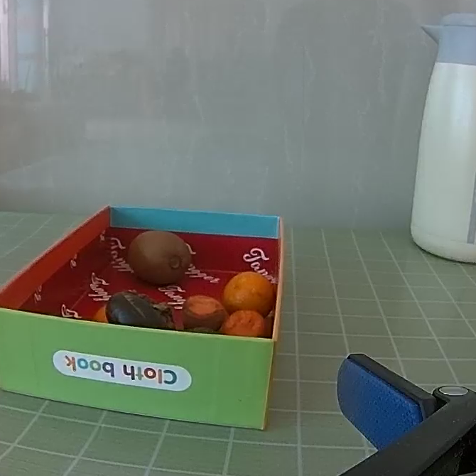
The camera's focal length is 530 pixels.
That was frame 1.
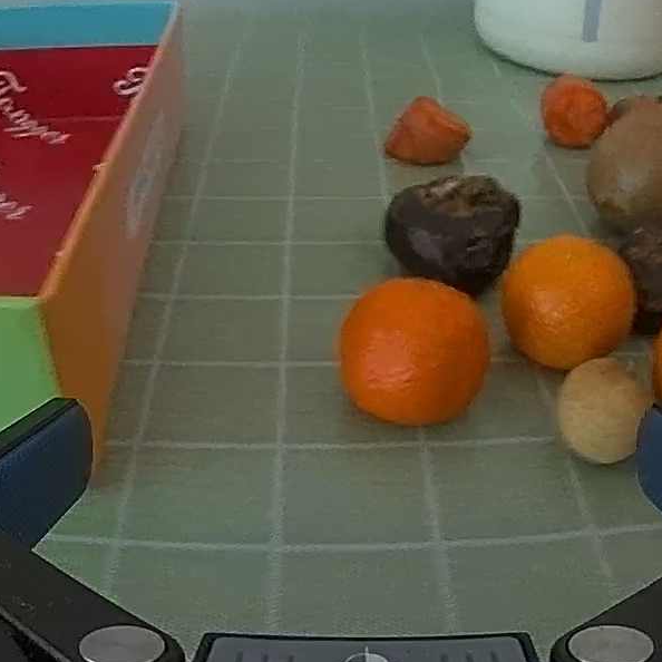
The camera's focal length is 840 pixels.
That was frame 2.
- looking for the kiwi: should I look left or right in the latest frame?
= right
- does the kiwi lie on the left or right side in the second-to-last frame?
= left
